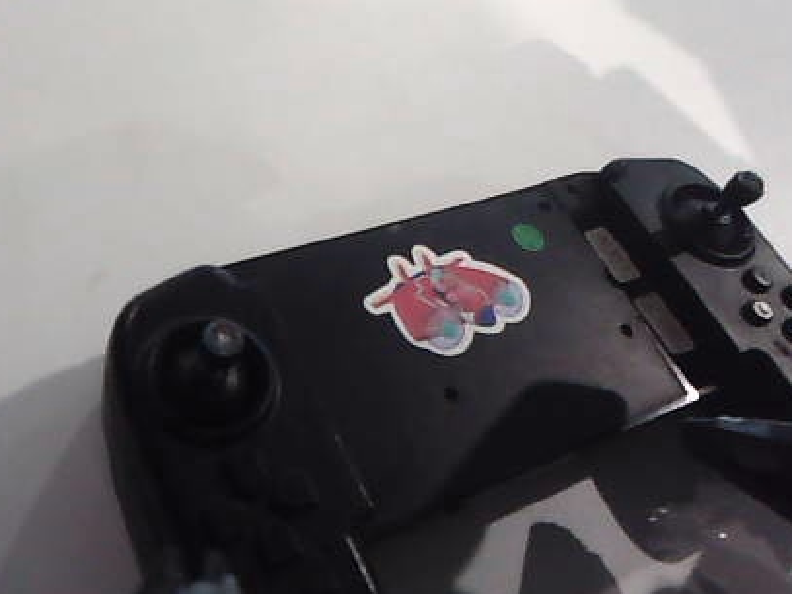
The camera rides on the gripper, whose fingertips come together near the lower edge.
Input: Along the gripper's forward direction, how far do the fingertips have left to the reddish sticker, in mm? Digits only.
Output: 147
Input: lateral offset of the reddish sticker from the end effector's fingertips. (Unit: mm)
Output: right 58
